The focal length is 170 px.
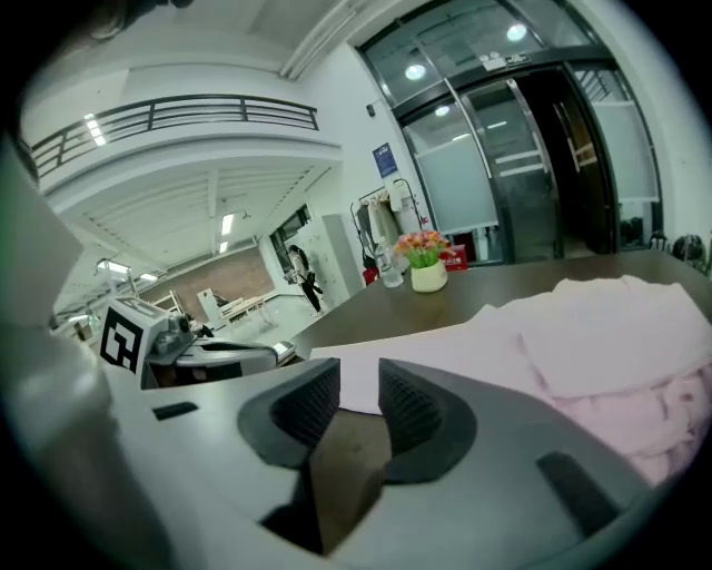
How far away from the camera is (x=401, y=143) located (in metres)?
1.915

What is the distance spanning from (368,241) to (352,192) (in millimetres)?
1024

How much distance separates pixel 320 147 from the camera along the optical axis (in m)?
2.223

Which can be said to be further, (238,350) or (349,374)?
(349,374)

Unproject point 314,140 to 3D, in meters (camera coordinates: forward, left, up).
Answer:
(2.077, 0.668, 2.093)

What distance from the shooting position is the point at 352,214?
8.663ft

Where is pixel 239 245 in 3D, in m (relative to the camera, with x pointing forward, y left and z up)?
(5.729, 4.657, 1.316)

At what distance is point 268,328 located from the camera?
11.981 feet

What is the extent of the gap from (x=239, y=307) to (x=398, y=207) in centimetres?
385.5

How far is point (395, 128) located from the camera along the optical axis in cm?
186.5

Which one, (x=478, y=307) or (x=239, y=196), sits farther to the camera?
(x=239, y=196)

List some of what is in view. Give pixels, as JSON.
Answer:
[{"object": "robe", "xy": [601, 333]}]

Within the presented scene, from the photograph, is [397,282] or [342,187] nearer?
[397,282]

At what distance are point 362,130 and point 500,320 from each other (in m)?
2.973

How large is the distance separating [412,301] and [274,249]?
6611mm

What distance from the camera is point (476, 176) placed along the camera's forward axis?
1723mm

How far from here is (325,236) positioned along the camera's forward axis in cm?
290.0

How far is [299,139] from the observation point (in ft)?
6.344
